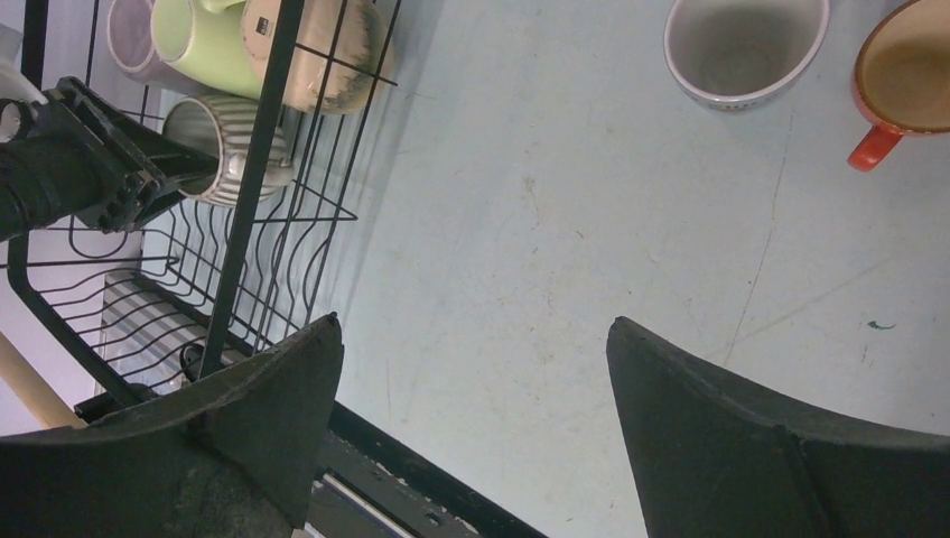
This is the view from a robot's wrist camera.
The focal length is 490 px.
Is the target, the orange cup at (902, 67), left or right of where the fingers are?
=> Right.
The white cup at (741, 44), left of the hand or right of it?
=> Right.
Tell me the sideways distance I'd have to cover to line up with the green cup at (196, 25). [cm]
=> 20.6 centimetres to the left.
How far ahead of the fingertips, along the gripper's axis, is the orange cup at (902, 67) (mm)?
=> About 164 millimetres.
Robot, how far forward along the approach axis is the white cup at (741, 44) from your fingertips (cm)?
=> About 20.1 centimetres.
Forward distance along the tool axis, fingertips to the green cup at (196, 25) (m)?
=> About 0.282 metres.
